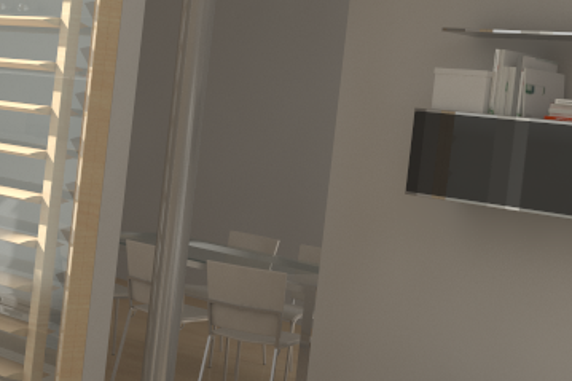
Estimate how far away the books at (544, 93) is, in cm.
485.3
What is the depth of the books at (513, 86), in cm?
492.9
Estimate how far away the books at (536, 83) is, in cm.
486.5
